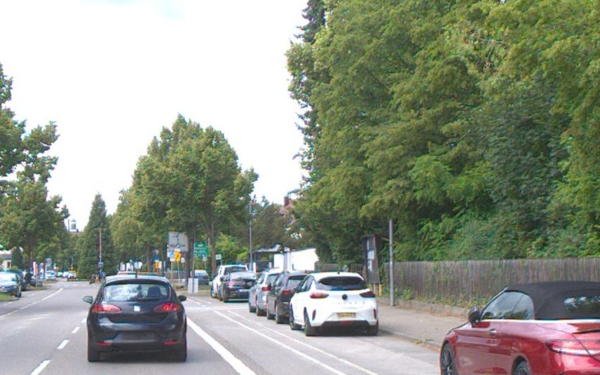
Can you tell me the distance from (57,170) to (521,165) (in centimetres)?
2678

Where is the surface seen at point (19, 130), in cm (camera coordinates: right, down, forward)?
(-1216, -241, 4848)

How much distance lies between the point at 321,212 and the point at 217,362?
3034 centimetres

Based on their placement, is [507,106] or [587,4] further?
[507,106]

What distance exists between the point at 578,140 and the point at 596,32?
2043 mm

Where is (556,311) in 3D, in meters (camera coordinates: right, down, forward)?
(2.57, 1.20, 11.73)

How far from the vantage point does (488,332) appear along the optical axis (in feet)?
42.8

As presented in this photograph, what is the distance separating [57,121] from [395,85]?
15.3 m

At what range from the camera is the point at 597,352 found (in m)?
10.9

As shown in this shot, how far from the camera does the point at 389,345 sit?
23369 millimetres

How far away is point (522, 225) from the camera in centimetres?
2722

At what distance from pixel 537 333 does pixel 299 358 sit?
352 inches

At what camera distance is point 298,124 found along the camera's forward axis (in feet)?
204

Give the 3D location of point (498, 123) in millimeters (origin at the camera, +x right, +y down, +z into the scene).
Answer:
(4633, -1420, 27583)

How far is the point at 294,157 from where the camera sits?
5067cm

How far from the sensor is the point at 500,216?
106ft

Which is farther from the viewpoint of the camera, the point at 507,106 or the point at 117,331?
the point at 507,106

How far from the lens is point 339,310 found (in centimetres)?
2655

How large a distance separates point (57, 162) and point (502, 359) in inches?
1516

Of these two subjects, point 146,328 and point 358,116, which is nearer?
point 146,328

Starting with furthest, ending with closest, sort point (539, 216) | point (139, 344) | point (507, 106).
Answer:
point (507, 106)
point (539, 216)
point (139, 344)

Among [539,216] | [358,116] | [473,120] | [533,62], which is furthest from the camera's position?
[358,116]

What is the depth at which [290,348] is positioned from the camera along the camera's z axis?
22804 millimetres
